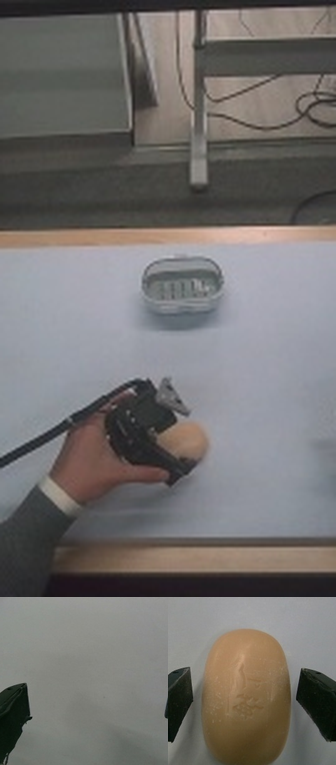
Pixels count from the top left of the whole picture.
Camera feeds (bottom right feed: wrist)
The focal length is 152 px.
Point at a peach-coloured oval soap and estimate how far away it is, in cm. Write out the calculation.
Location: (246, 697)
Endpoints: (201, 697), (290, 697)
Size in pixels = 290 - 201 = 89 px
Real size ≈ 5.2 cm
Distance = focal length × real size / size in pixels = 152 × 5.2 / 89 = 8.9 cm
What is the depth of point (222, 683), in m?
0.085
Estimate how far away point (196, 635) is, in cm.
12.8
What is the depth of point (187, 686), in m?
0.093
